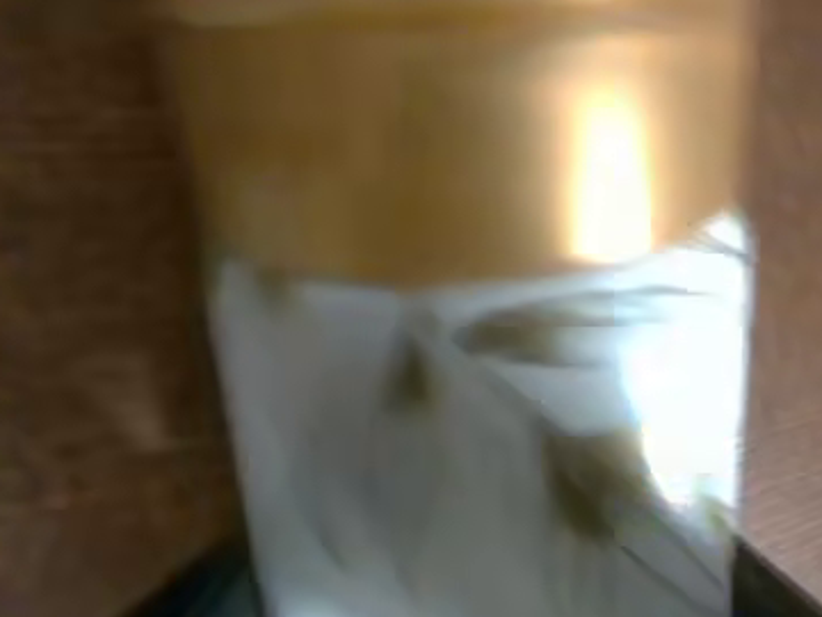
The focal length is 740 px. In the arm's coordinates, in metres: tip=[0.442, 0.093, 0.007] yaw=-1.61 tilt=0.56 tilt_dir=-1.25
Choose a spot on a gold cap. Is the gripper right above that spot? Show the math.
Gold cap: pixel (460, 51)
Where the gripper would land: (459, 568)
Gap right in the image ~ 0.004 m
Gap up in the image ~ 0.063 m
Image right, in the arm's axes = (cos(yaw), sin(yaw)) = (cos(-1.61), sin(-1.61)) = (-0.039, -0.999)
Image up, in the arm's axes = (-sin(yaw), cos(yaw)) = (0.999, -0.039)
Move = gap right * image right + gap up * image up = 0.004 * (-0.039, -0.999) + 0.063 * (0.999, -0.039) = (0.063, -0.006) m
Goal = tip + move = (0.442, 0.093) + (0.063, -0.006) = (0.505, 0.087) m
Length of the move = sqrt(0.063**2 + (-0.006)**2) = 0.063 m
Lined up (within 0.02 m)? 0.063 >= 0.02, so no
